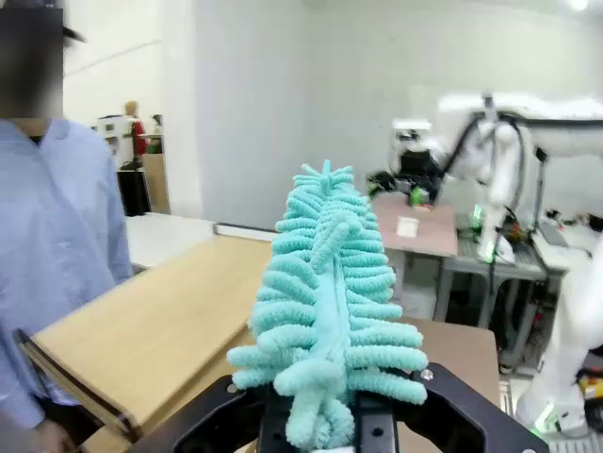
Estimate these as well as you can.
z offset the spot at [126, 14] from the spot at [141, 387] (m): 3.29
nearest pick (the spot at [510, 309], the top board @ [152, 322]): top board @ [152, 322]
depth order the spot at [171, 309] vs the spot at [545, 61] - farther: spot at [545, 61]
